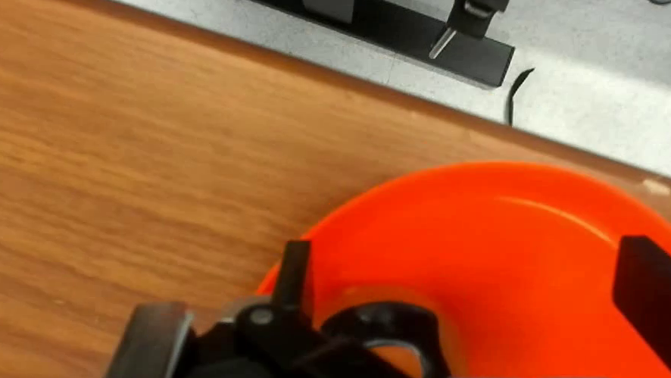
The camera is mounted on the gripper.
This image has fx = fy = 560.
### From where this photo was taken, how far away is the donut near (385,314)?
17.5 cm

### I'm trying to figure out if point (360,162) or point (303,326) is closer to the camera. Which?
Point (303,326)

### What distance is point (588,289) from the camera at?
19.0 cm

### How far does the camera sit from point (4,351)?
21.0 cm

### How far from the donut near (385,314) is point (588,289)?
7.5 cm

